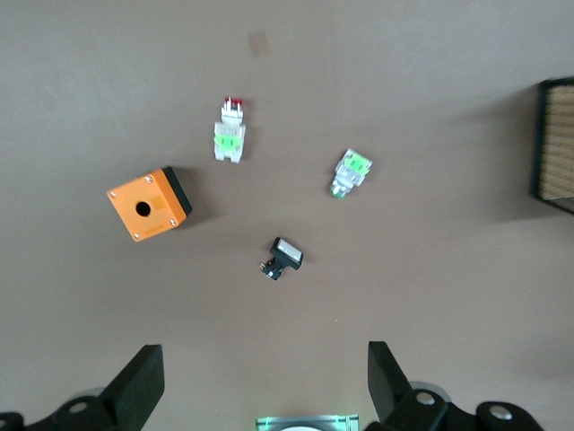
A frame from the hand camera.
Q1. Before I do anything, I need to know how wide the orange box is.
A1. ~0.090 m

